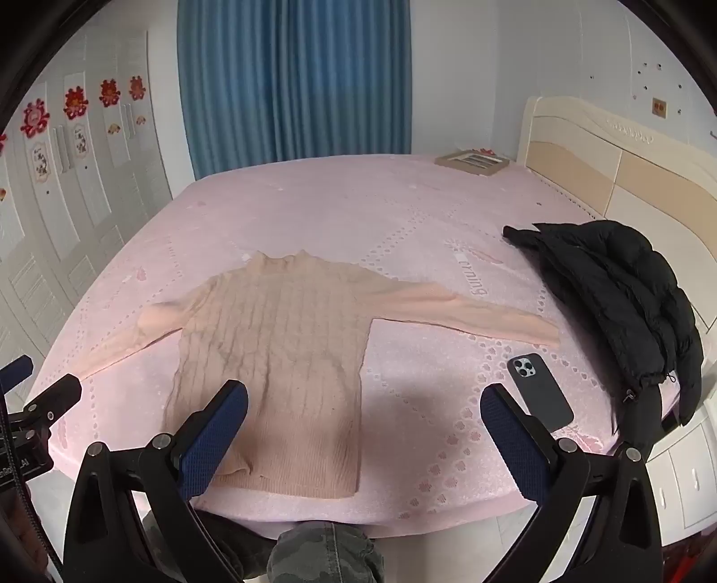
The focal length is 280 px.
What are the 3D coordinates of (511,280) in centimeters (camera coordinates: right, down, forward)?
(34.5, -6.0, 57.5)

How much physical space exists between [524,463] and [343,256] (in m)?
0.613

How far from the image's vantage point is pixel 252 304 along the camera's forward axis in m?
0.521

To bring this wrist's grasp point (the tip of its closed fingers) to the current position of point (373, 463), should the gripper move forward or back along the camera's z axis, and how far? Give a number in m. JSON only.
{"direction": "forward", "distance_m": 0.178}

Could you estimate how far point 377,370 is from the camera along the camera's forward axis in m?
0.416

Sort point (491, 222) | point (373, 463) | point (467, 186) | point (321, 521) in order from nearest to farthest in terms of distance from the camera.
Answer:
1. point (321, 521)
2. point (373, 463)
3. point (491, 222)
4. point (467, 186)

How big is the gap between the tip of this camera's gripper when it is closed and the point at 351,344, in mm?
321

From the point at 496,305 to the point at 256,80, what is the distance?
2.237 meters

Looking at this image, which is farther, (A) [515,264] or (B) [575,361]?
(A) [515,264]

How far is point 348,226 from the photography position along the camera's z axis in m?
0.766

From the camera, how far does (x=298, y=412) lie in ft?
1.153

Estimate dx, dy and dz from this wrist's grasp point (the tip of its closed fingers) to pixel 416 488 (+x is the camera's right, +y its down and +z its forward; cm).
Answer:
(6.4, 18.3, 15.0)

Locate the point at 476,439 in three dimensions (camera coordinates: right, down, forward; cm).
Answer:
(15.2, 17.7, 32.0)

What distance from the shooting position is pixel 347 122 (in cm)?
180.7

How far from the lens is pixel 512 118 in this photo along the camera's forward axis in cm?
150.5

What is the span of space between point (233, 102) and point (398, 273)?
209.2 centimetres

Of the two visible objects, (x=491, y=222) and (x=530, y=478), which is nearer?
(x=530, y=478)

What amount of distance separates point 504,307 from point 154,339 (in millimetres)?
723

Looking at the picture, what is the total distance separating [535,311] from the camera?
19.70 inches

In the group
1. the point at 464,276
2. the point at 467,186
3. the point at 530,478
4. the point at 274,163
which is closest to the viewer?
the point at 530,478

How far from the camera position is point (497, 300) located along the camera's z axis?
1.730 feet

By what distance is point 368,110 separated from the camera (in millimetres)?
1742

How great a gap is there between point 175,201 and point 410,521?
5.350 feet

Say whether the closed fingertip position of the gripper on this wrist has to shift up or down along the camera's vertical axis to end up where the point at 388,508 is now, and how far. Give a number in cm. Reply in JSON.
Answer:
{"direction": "down", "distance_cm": 20.0}

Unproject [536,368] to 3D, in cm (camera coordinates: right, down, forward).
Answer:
(28.6, 10.3, 38.6)

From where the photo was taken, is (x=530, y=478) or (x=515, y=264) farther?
(x=515, y=264)

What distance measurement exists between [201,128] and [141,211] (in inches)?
32.85
